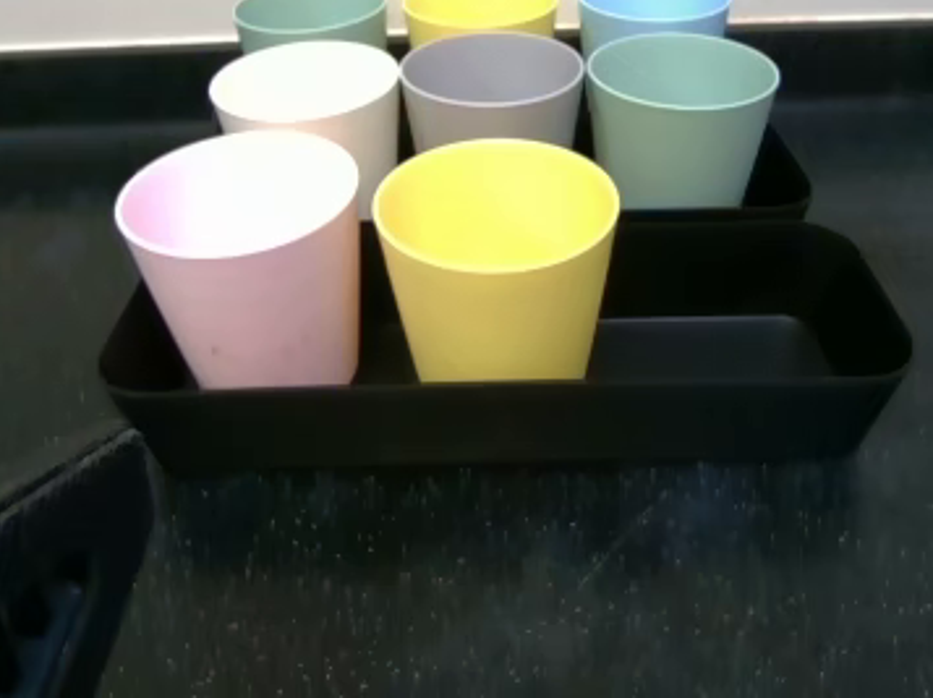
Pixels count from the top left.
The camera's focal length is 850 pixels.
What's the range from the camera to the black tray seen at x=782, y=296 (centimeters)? approx. 33.7 centimeters
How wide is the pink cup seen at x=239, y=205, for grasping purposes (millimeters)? approx. 66 millimeters
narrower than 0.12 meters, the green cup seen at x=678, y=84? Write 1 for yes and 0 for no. 1
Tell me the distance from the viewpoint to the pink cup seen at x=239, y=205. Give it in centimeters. approx. 29.7 centimeters
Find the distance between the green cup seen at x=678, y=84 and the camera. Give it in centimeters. approx. 36.2 centimeters
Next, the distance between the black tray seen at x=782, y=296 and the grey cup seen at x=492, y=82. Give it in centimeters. approx. 15.1 centimeters
